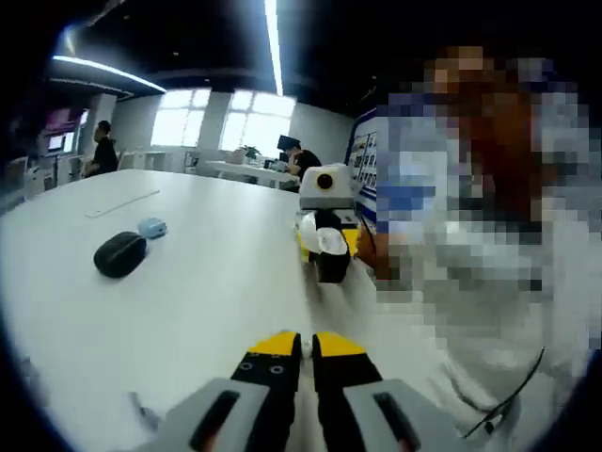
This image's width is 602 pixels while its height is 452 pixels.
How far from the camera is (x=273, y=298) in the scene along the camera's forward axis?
0.731 ft

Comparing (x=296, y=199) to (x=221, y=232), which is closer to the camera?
(x=221, y=232)

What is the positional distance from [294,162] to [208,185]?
1874mm

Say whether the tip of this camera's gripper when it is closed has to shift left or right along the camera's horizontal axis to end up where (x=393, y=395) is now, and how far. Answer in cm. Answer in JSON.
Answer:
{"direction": "right", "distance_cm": 3.2}

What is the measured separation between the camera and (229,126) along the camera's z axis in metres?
3.86

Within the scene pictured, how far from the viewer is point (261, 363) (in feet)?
0.24

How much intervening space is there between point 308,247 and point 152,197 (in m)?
0.52

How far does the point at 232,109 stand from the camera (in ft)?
12.14

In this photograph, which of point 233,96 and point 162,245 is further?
point 233,96

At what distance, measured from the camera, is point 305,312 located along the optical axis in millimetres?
214

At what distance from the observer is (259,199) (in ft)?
2.19

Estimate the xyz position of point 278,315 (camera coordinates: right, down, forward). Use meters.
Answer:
(-0.028, 0.081, 0.198)

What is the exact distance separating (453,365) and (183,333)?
0.30m

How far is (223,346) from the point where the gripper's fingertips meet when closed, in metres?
0.08

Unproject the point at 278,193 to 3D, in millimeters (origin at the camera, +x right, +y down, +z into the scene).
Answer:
(-115, -197, 846)

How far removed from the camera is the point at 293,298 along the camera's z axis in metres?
0.23

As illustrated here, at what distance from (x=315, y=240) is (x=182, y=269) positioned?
17.6 centimetres

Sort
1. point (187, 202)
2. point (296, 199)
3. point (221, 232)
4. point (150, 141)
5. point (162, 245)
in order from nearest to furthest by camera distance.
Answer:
point (162, 245), point (221, 232), point (187, 202), point (296, 199), point (150, 141)

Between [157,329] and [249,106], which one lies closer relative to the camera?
[157,329]

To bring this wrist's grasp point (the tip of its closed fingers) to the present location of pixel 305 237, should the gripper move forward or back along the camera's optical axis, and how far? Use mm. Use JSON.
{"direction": "forward", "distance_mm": 58}

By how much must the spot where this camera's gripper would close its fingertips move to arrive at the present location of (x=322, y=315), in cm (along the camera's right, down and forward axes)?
(2.2, 3.7, 8.9)

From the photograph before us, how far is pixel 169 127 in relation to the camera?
3475 millimetres

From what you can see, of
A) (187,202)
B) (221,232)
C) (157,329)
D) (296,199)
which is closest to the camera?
(157,329)

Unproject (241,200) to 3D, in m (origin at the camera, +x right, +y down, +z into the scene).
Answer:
(-0.201, -0.121, 0.595)

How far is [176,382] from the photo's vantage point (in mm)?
93

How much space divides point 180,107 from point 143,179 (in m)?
4.70

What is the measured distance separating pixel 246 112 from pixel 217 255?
475.2 cm
